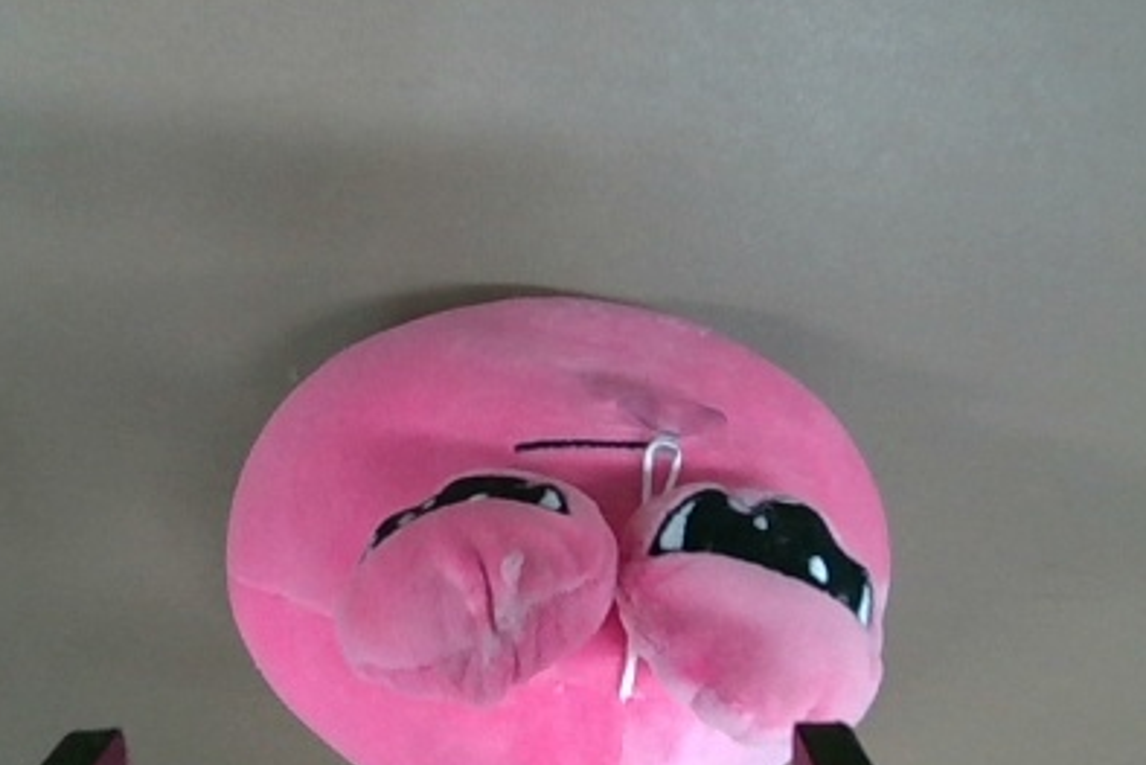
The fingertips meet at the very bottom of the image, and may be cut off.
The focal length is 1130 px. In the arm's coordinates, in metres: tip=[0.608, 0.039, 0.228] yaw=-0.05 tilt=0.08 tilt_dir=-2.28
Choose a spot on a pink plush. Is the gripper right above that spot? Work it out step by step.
Pink plush: pixel (571, 583)
Spot straight below the gripper: (482, 638)
Gap right in the picture ≈ 0.016 m
Gap up in the picture ≈ 0.007 m
Picture right, in the arm's axes = (cos(yaw), sin(yaw)) = (cos(-0.05), sin(-0.05)) = (0.999, -0.050)
Picture up, in the arm's axes = (-sin(yaw), cos(yaw)) = (0.050, 0.999)
Move = gap right · picture right + gap up · picture up = 0.016 · (0.999, -0.050) + 0.007 · (0.050, 0.999) = (0.016, 0.006) m
New position = tip + move = (0.608, 0.039) + (0.016, 0.006) = (0.624, 0.045) m
Distance to move = √(0.016² + 0.006²) = 0.017 m
Lined up (within 0.02 m)? 0.017 < 0.02, so yes
